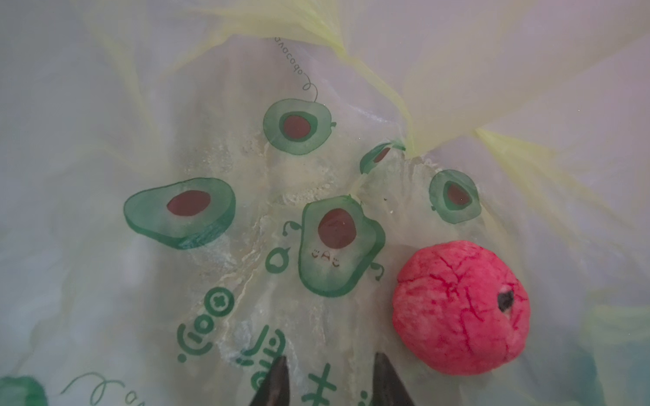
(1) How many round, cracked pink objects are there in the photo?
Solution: There is one round, cracked pink object.
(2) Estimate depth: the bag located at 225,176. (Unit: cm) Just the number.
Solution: 19.3
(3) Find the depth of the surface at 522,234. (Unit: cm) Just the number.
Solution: 24.8
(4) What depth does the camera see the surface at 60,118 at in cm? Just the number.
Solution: 17.8
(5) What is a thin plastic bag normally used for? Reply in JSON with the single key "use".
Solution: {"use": "holding and carrying items"}
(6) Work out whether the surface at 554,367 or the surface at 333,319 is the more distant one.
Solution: surface at 554,367
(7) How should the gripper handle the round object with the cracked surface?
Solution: It should grip it gently around its sides, since the cracked surface may crumble.
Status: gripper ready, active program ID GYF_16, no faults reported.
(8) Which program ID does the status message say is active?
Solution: The active program ID is GYF_16.
